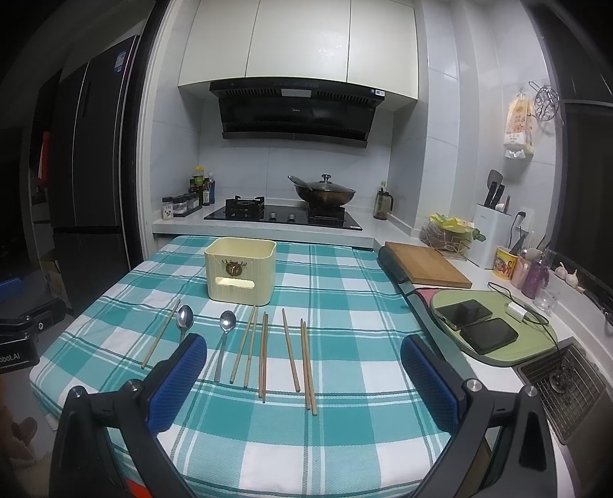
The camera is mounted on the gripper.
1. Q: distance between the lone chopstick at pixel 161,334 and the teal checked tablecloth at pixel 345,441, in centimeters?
39.9 centimeters
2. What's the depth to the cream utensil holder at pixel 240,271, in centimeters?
51.5 centimeters
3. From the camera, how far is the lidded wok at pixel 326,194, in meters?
1.085 meters
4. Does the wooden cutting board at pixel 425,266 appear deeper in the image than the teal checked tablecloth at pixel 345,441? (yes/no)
Yes
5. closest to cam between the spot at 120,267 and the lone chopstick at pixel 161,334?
The lone chopstick at pixel 161,334
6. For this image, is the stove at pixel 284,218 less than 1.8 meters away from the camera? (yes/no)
Yes
